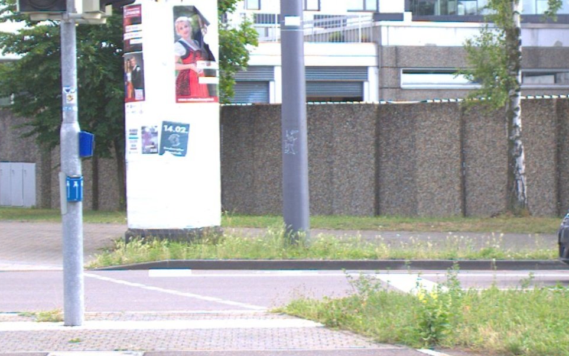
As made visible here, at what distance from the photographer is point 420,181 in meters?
40.8

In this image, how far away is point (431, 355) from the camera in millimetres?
14080

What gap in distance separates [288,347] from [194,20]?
52.7 ft

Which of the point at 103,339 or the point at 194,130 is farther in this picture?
the point at 194,130

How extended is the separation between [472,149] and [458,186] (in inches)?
30.8

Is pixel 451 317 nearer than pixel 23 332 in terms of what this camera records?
Yes

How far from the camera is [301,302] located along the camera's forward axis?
61.9 feet

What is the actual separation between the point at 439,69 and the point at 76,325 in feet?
154

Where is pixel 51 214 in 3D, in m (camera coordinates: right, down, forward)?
(-4.75, 0.74, 41.31)

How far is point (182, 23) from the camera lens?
30185 millimetres

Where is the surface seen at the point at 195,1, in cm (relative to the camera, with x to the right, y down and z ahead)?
(-134, -262, 3023)

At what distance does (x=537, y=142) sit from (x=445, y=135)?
13.4 feet

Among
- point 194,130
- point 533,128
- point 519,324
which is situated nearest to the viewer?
point 519,324

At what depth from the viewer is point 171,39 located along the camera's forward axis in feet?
99.2

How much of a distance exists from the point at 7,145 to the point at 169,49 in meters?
20.4

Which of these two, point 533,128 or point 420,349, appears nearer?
point 420,349

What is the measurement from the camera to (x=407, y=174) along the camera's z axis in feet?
135

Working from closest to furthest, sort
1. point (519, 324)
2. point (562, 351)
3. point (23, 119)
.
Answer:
1. point (562, 351)
2. point (519, 324)
3. point (23, 119)

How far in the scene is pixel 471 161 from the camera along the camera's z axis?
40.0 m

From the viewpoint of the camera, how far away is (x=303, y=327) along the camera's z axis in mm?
15849

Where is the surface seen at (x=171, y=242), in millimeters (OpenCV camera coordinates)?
(-1446, 824, 25933)

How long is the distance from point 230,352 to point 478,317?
7.20 feet

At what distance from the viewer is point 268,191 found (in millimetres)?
43094
